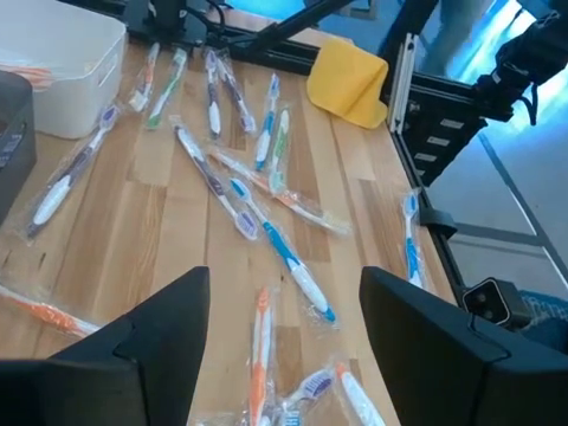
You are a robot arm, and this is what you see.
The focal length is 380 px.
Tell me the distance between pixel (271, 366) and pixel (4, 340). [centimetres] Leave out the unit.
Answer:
20.3
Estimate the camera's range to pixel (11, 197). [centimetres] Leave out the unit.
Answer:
32.5
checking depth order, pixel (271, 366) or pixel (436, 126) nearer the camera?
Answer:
pixel (271, 366)
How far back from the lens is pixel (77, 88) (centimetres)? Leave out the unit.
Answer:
35.6
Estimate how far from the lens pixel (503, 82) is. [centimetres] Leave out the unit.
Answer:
70.7
